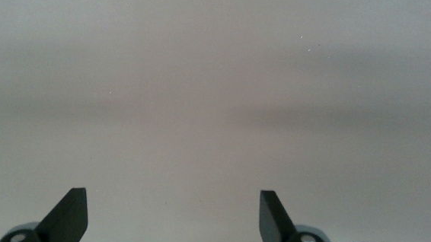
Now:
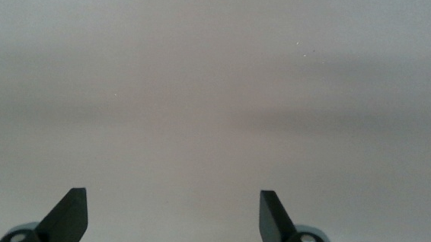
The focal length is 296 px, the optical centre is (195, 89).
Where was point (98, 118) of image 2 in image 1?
[93, 116]
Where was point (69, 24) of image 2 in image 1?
[60, 19]
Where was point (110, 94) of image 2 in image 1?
[105, 92]
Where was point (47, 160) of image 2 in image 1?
[41, 160]
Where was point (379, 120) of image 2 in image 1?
[387, 117]
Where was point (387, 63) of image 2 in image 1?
[397, 57]
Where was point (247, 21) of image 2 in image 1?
[248, 14]
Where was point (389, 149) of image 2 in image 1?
[397, 147]
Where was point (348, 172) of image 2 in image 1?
[354, 171]
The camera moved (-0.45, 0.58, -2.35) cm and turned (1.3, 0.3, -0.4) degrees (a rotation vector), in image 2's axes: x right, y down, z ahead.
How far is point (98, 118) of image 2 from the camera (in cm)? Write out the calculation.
In image 1: (93, 116)
Lens distortion: small
With the camera's turn undone = (93, 116) rotated by (-1.3, -0.3, 0.4) degrees = (91, 122)
Parallax in x = 91 - 98 = -7 px, too small to triangulate
Estimated depth ≈ 51.8 cm
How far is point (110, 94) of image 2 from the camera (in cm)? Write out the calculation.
In image 1: (105, 92)
Lens distortion: small
With the camera's turn undone = (105, 92) rotated by (-1.3, -0.3, 0.4) degrees = (103, 98)
Parallax in x = 103 - 110 = -7 px, too small to triangulate
Estimated depth ≈ 50.5 cm
